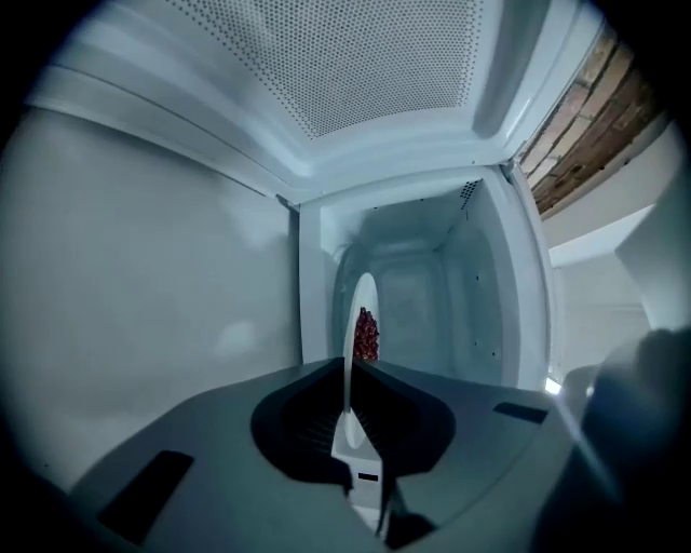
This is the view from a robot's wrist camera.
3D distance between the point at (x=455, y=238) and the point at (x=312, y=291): 24.9 cm
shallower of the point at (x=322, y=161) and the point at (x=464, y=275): the point at (x=322, y=161)
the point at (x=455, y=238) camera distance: 24.5 cm
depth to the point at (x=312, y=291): 16.5 cm
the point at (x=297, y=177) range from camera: 13.0 cm
